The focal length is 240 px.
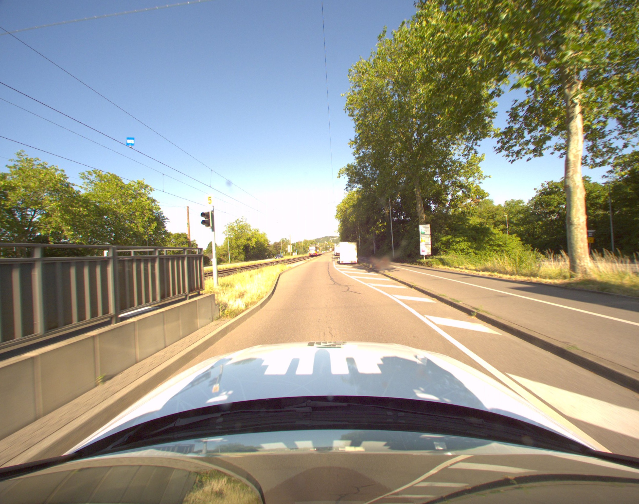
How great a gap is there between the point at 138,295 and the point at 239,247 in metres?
74.1

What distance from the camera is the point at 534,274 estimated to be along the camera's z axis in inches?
351

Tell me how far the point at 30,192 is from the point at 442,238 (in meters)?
35.3

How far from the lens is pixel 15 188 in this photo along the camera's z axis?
832 inches

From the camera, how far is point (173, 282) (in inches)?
160

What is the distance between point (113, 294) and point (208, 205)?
6419 millimetres

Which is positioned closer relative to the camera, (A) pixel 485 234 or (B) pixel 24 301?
(B) pixel 24 301

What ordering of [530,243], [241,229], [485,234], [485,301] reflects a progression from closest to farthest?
[485,301] → [485,234] → [530,243] → [241,229]

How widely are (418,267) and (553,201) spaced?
34909 millimetres

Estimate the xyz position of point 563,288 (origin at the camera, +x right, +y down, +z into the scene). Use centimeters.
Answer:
(685, 106, 684)

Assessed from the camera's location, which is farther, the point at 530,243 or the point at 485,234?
the point at 530,243

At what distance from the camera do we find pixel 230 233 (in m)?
71.9

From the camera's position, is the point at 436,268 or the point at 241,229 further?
the point at 241,229

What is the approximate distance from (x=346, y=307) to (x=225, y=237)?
75586mm

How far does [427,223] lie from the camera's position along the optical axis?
19.8 metres

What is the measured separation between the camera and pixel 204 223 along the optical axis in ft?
27.8

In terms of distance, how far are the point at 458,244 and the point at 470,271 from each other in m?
5.66

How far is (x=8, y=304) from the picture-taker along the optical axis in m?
2.00

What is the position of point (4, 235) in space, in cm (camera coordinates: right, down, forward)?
(-2861, -132, 2138)

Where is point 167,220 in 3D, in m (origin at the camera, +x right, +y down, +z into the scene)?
(-23.87, -4.49, 36.44)

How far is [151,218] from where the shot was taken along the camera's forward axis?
3470 cm

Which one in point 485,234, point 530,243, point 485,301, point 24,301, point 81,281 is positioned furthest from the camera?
point 530,243

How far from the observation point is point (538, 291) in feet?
21.7
